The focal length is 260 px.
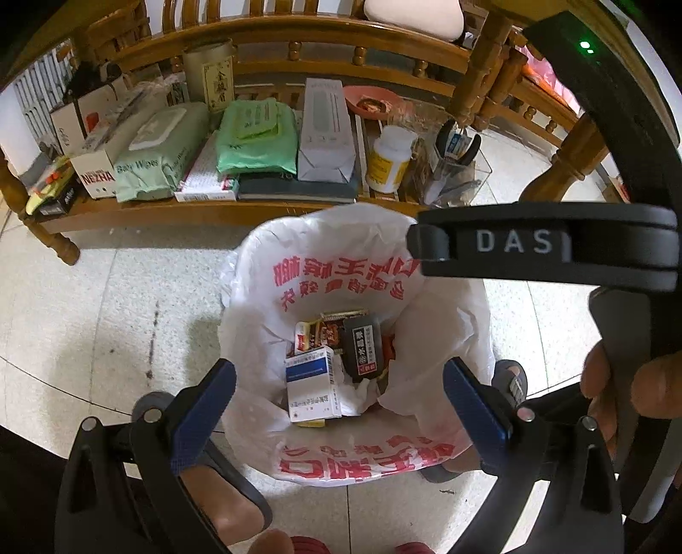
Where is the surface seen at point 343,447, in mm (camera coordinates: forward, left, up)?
(212, -4, -151)

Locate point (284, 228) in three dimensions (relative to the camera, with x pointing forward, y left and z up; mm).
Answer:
(240, 52, 55)

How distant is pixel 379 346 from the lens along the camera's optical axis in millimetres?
356

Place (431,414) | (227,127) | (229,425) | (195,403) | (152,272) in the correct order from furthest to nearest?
(152,272) → (227,127) → (431,414) → (229,425) → (195,403)

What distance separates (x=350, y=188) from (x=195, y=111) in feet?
0.88

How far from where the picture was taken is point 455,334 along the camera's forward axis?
0.23 meters

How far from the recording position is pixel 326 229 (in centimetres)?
24.9

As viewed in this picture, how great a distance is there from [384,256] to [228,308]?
17.3cm

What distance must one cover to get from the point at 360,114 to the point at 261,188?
10.86 inches

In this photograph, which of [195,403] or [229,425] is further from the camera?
[229,425]

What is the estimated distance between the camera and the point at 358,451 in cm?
20.1

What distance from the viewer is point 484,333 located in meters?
0.21

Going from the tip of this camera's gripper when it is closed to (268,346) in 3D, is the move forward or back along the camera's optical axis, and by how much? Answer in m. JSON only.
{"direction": "forward", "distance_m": 0.111}

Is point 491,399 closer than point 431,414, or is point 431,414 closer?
point 491,399

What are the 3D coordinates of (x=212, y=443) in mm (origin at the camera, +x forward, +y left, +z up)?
(322, 200, -248)

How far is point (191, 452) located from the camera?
6.4 cm

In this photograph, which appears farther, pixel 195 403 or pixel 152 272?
pixel 152 272

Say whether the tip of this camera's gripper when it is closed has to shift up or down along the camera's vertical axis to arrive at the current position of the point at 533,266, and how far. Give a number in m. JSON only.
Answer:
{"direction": "up", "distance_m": 0.040}

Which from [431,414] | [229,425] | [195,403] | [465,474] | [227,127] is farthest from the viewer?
[465,474]

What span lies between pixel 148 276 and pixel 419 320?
49.2 centimetres

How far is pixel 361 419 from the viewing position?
30.5 centimetres

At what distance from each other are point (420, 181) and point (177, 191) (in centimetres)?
33.2

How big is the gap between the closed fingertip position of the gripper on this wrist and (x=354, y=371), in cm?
23.5

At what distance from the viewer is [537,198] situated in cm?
27.4

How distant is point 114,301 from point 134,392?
19.1 cm

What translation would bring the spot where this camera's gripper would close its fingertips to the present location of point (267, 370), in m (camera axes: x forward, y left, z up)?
(0.107, 0.070, -0.046)

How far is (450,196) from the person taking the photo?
325mm
